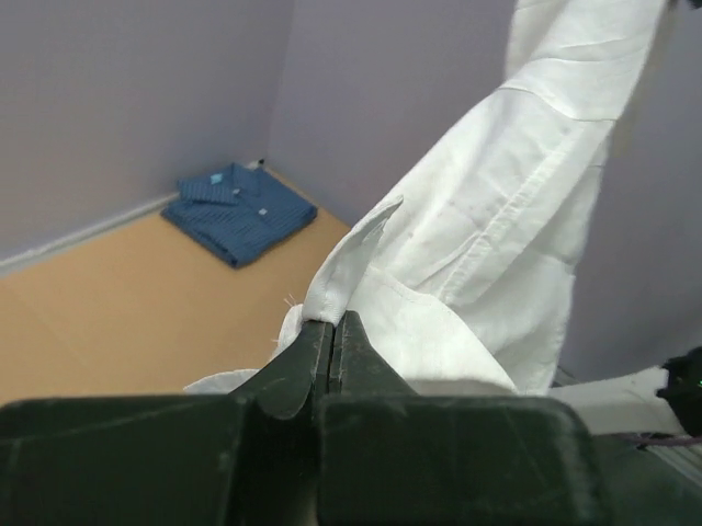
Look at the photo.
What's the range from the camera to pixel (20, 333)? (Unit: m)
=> About 0.589 m.
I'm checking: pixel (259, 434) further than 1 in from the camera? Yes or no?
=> Yes.
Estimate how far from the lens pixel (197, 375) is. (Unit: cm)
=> About 63.3 cm.
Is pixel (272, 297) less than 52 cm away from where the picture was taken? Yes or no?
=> No.
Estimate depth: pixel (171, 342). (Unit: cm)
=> About 65.2 cm.
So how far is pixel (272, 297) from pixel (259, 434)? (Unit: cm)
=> About 73.8 cm.
